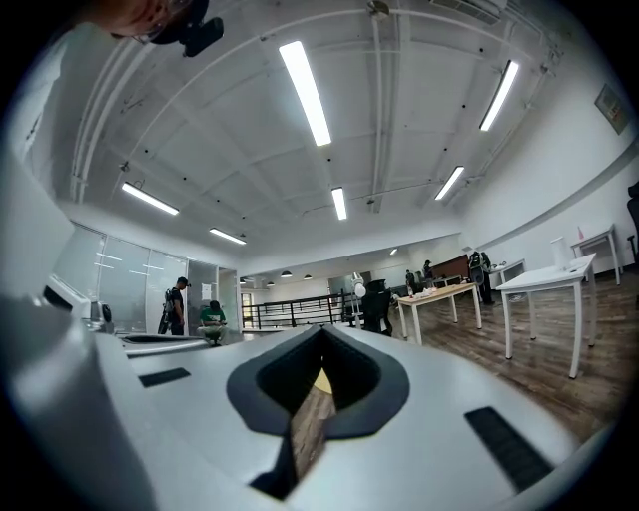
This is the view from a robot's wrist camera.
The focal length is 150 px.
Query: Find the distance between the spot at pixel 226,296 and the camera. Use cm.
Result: approximately 487 cm
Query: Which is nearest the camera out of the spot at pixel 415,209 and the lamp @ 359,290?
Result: the lamp @ 359,290
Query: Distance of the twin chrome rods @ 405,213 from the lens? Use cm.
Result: No twin chrome rods in view, so I can't say.
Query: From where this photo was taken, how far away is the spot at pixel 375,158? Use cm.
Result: approximately 276 cm
